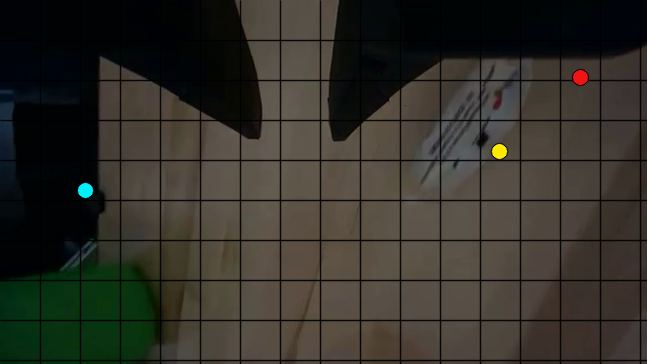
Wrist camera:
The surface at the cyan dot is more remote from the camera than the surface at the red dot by 30 centimetres.
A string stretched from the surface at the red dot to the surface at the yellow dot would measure 4 centimetres.
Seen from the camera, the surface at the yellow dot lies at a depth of 14 centimetres.
